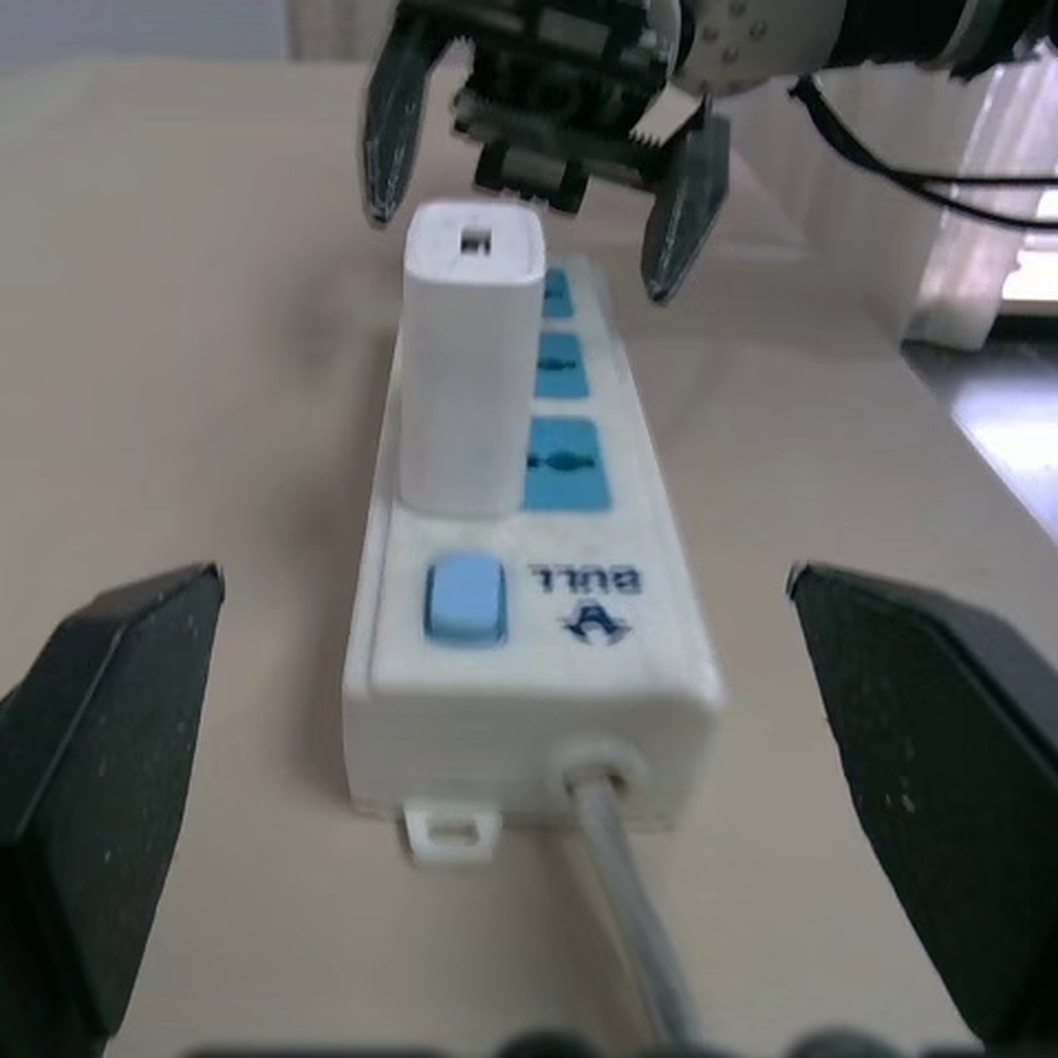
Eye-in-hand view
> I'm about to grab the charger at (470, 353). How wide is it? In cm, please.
Close to 2.2 cm.
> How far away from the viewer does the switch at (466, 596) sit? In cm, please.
Looks like 13.7 cm.
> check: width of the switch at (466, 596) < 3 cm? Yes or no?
yes
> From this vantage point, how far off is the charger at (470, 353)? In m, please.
The depth is 0.135 m.
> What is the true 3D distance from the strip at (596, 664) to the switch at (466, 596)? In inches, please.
About 0.9 in.
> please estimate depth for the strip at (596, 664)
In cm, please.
It's about 13.1 cm away.
